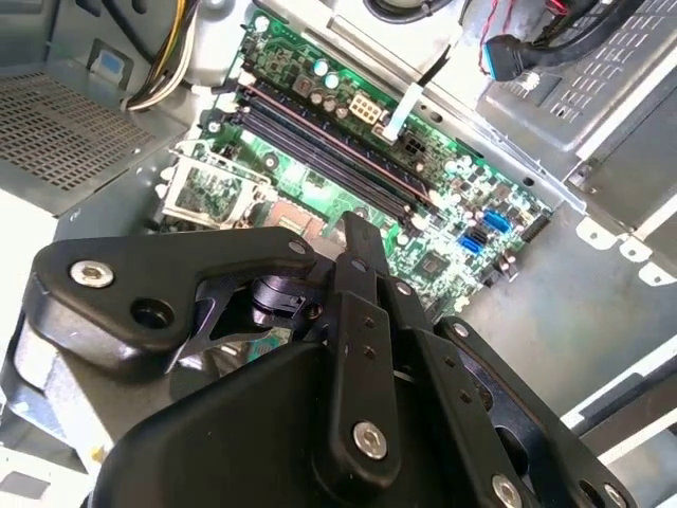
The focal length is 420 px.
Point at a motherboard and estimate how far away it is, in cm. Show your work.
Pixel: (292, 152)
Endpoints: (213, 111), (514, 276)
Apparent size = sqrt((514 - 213)^2 + (276 - 111)^2) = 343 px
True size ≈ 24.4 cm
Distance from the camera = focal length * true size / apparent size = 420 * 24.4 / 343 = 29.9 cm
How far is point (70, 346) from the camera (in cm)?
6.6
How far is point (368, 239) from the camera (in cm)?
14.7
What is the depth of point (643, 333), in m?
0.207
